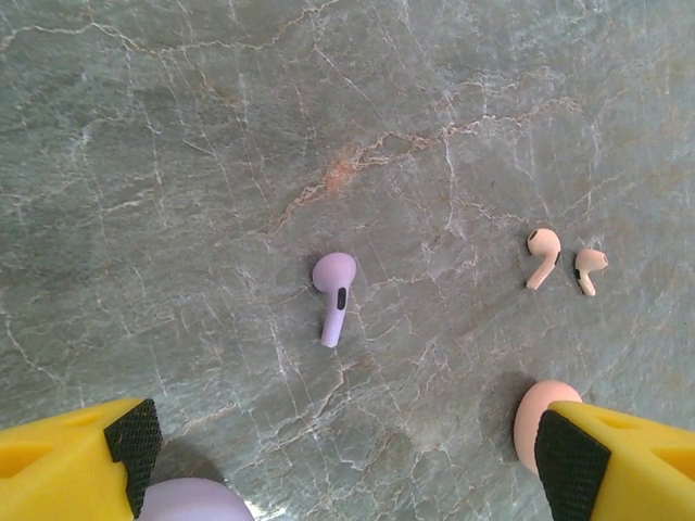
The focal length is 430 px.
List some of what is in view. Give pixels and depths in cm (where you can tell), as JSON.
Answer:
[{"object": "pink case", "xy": [535, 417]}, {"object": "lilac earbud", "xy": [335, 295], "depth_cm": 14.1}, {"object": "worktop", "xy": [162, 162], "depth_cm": 12.0}, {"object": "pink earbud", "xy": [543, 257], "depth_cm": 23.0}, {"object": "lilac case", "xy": [190, 502], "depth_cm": 11.7}]

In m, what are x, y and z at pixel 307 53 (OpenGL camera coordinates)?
(-0.012, 0.072, -0.148)

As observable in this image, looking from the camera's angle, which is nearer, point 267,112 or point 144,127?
point 144,127

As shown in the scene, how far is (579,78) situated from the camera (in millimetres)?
263

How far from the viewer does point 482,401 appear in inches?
8.22

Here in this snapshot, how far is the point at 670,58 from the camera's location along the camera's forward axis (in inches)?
13.96

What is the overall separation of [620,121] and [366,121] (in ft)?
0.775

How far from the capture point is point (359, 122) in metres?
0.162

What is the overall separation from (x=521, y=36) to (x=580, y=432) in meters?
0.218

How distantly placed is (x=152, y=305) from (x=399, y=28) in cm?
14.2

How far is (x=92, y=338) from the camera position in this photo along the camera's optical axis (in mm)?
111

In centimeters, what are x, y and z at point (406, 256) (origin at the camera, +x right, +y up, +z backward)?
(2.7, 0.2, -17.7)

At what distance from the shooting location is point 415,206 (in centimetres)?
18.0

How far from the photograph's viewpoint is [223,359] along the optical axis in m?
0.132

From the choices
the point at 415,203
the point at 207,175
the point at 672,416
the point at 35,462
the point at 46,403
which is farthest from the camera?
the point at 672,416

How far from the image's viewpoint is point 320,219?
152mm

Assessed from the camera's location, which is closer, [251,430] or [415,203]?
[251,430]

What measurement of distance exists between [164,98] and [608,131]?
0.289 metres
